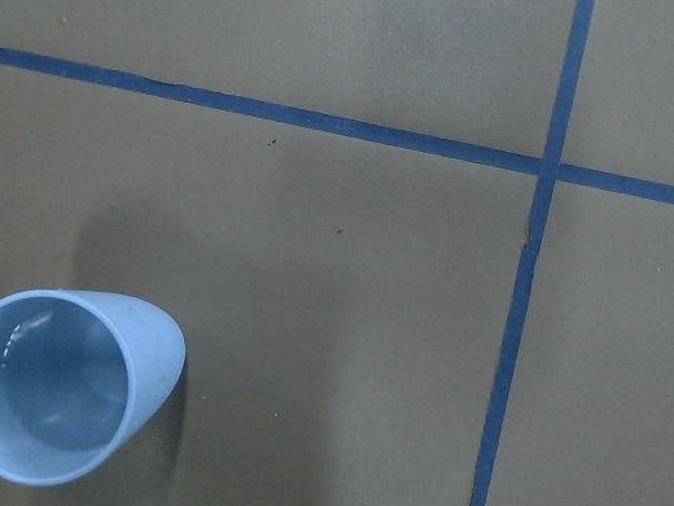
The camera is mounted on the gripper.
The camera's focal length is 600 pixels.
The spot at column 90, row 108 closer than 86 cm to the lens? Yes.
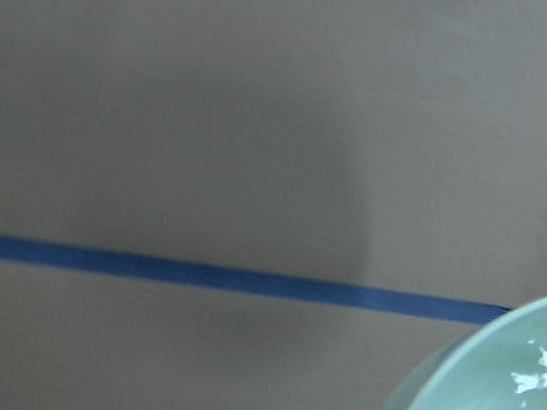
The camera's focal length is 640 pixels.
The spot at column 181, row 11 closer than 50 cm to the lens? Yes.
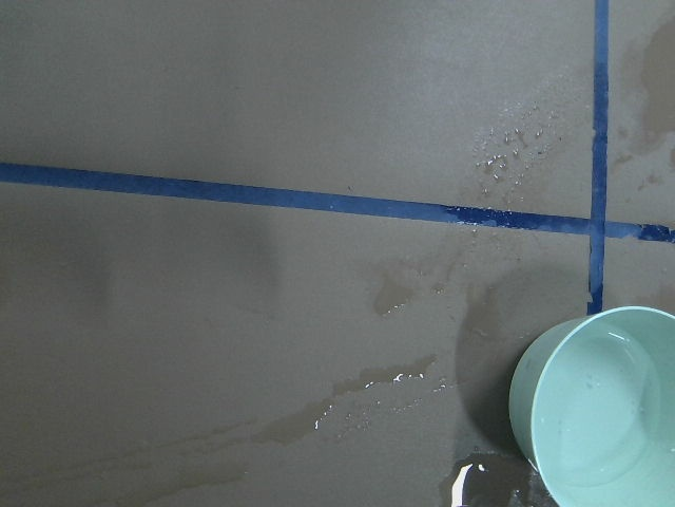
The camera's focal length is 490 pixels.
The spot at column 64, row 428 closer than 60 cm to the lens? Yes.
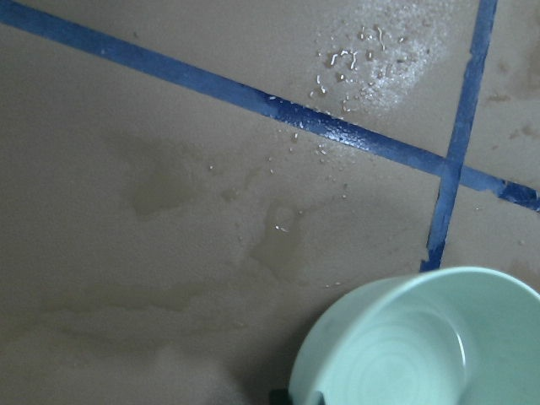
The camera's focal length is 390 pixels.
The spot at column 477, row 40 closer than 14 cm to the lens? No.
